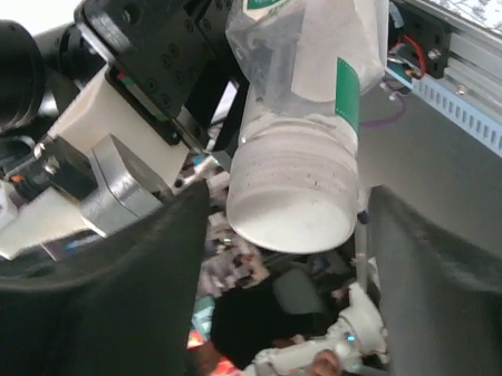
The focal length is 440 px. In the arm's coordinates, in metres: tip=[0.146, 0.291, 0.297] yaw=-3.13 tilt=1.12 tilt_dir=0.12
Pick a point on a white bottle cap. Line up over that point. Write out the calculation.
White bottle cap: at (292, 203)
Spot straight below the gripper: right of the picture
Gap right in the picture ~ 0.015 m, ignoring height (the point only appears left of the landing spot because of the viewpoint)
Gap up in the picture ~ 0.022 m
Picture right, in the arm's axes = (cos(yaw), sin(yaw)) = (cos(-3.13), sin(-3.13)) = (-1.000, -0.012)
Picture up, in the arm's axes = (-sin(yaw), cos(yaw)) = (0.012, -1.000)
Move = gap right * picture right + gap up * picture up = 0.015 * (-1.000, -0.012) + 0.022 * (0.012, -1.000) = (-0.015, -0.022) m
Goal = tip + move = (0.146, 0.291) + (-0.015, -0.022) = (0.131, 0.269) m
Length of the move = sqrt((-0.015)**2 + (-0.022)**2) = 0.027 m
Lined up before the move (within 0.02 m)? 0.027 >= 0.02, so no
